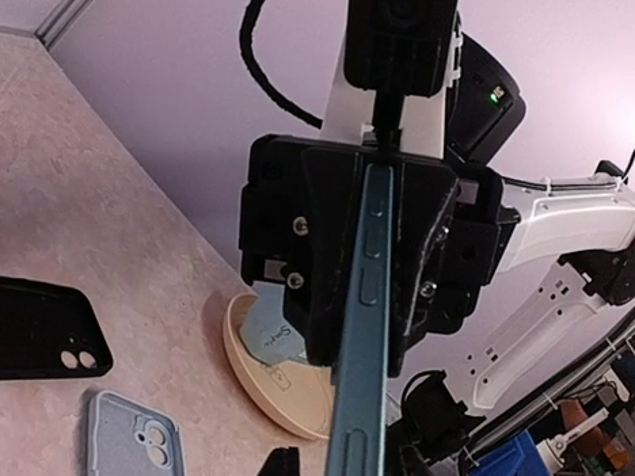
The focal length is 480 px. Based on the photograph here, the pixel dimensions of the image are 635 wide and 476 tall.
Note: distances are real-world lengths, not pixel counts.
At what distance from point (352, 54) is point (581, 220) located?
286 millimetres

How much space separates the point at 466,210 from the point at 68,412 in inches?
10.69

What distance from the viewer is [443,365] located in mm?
765

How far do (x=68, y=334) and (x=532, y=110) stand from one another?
0.655m

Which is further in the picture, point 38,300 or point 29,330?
point 38,300

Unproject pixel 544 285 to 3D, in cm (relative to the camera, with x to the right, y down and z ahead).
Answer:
(25.6, 5.5, 49.8)

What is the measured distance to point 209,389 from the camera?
420 mm

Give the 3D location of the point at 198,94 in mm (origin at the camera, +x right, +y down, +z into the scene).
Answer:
(-177, -212, 676)

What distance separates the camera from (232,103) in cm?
67.6

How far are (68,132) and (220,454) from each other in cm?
40.1

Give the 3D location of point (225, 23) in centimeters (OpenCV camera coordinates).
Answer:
(-13.7, -31.3, 64.8)

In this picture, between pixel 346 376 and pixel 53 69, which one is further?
pixel 53 69

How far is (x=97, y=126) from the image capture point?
0.586 metres

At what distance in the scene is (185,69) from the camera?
2.195ft

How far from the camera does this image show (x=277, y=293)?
0.500 meters

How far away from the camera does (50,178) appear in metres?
0.429

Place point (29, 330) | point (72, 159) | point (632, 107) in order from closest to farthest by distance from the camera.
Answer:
point (29, 330) → point (72, 159) → point (632, 107)

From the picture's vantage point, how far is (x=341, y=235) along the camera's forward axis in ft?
0.443

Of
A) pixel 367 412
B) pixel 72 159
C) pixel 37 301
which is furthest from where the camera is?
pixel 72 159

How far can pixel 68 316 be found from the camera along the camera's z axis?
328 millimetres

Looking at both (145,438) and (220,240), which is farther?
(220,240)

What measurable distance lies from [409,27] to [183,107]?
0.601m

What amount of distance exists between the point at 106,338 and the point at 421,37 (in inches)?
12.91
